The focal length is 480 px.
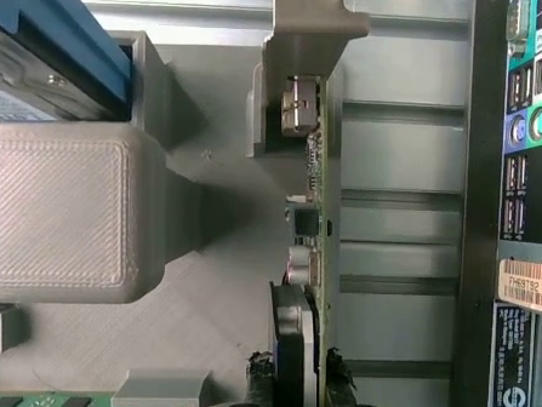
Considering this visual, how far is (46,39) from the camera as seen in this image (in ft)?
0.36

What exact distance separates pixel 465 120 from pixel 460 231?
49 mm

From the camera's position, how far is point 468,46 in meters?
0.21

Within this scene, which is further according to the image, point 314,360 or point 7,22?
point 314,360

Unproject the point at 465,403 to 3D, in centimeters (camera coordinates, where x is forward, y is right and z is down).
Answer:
(20.6, 8.7, 8.9)

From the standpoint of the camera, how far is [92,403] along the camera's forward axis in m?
0.20

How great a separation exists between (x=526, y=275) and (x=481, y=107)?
74mm

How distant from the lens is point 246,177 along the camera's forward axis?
21.6cm

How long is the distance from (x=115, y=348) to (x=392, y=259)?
0.13 m

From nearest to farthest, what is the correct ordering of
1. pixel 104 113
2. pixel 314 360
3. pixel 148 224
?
pixel 148 224 → pixel 314 360 → pixel 104 113

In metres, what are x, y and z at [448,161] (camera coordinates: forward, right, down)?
(0.220, 0.081, -0.019)

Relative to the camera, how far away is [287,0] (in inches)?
3.97

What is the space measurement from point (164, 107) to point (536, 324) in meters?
0.18

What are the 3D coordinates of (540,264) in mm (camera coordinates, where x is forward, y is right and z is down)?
(173, 99, 23)

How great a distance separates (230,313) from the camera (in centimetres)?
21.4

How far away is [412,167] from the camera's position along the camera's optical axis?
0.22 metres

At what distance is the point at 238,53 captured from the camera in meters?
0.22

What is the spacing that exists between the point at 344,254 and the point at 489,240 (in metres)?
0.06

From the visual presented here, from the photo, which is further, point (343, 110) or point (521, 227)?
point (343, 110)

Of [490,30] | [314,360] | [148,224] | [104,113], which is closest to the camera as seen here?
[148,224]

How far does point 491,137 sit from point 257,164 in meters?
0.10

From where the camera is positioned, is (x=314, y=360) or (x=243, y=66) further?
(x=243, y=66)

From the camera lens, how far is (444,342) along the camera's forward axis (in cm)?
21.7
